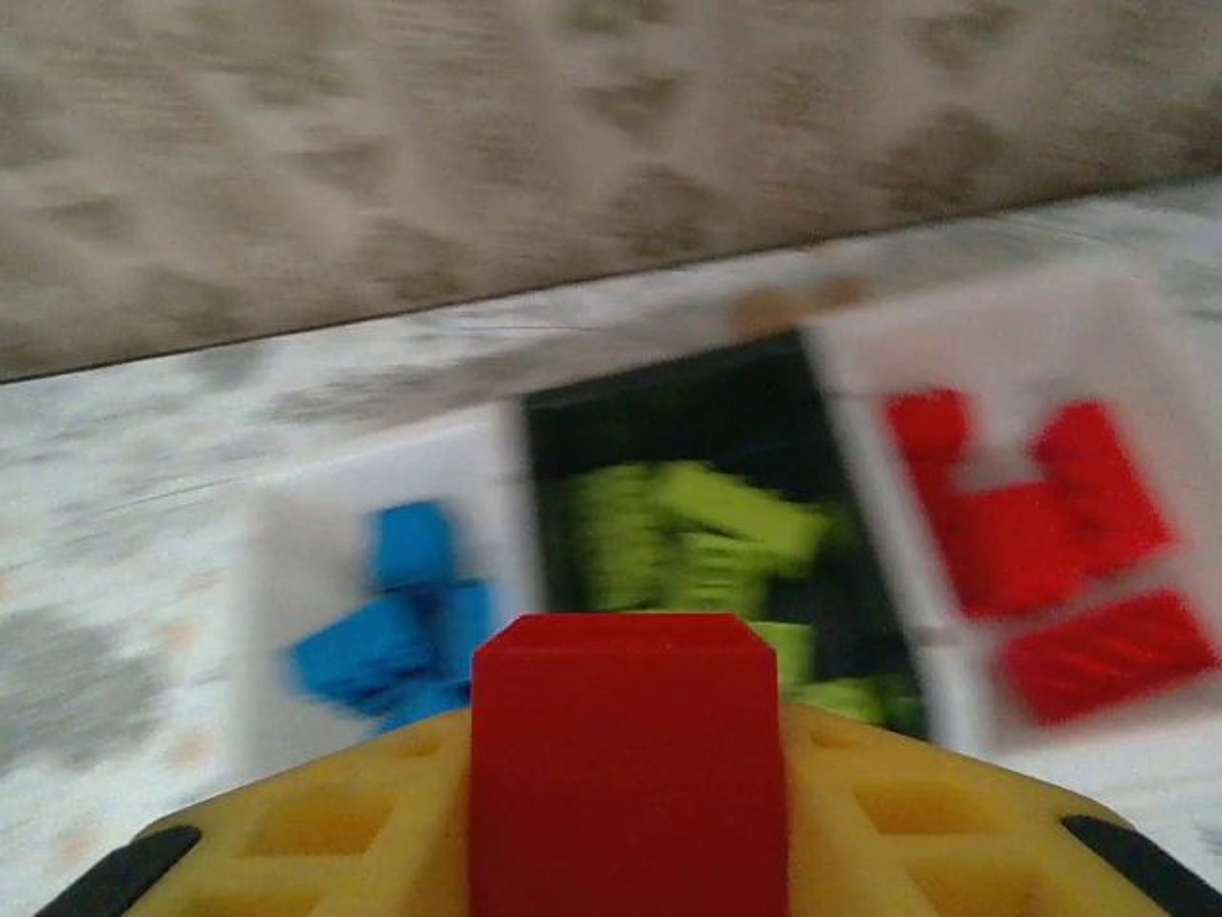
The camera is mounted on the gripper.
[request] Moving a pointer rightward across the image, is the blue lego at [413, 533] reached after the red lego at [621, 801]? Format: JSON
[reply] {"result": "no"}
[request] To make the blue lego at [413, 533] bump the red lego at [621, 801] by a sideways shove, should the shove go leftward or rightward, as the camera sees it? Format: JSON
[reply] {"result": "rightward"}
